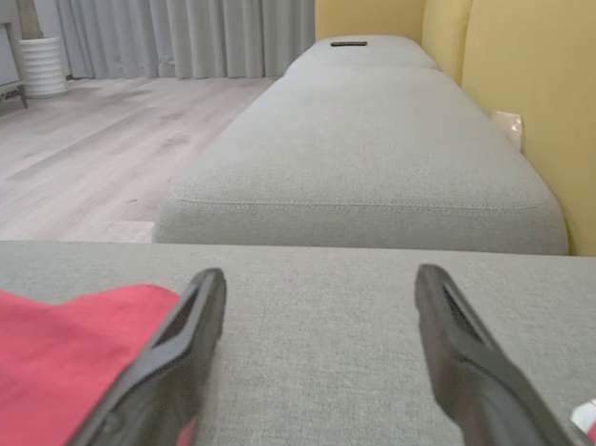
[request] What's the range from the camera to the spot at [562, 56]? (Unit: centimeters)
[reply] ~68.6 centimeters
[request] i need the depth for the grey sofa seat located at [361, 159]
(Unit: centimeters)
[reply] ~67.1 centimeters
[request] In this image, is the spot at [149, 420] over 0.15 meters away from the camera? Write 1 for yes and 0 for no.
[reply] 0
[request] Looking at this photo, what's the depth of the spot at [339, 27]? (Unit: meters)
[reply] ~2.744 meters
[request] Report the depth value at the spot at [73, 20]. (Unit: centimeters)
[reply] ~376.3 centimeters
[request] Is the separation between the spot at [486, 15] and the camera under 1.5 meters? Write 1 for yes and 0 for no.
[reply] 1
